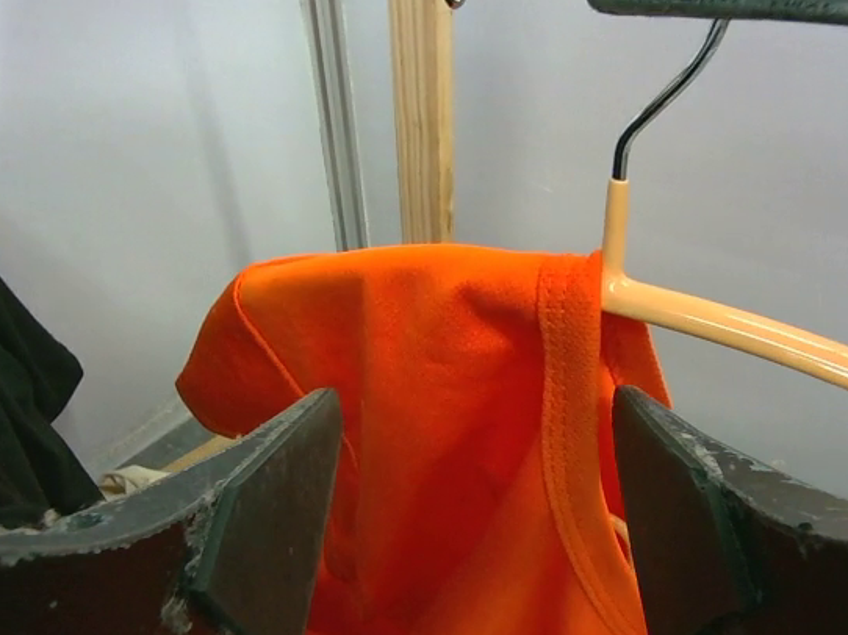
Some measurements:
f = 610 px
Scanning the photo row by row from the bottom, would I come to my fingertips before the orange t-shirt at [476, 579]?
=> No.
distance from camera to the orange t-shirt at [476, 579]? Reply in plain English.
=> Somewhere near 19.1 centimeters.
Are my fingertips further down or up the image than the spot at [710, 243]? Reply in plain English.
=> The fingertips are further down in the image.
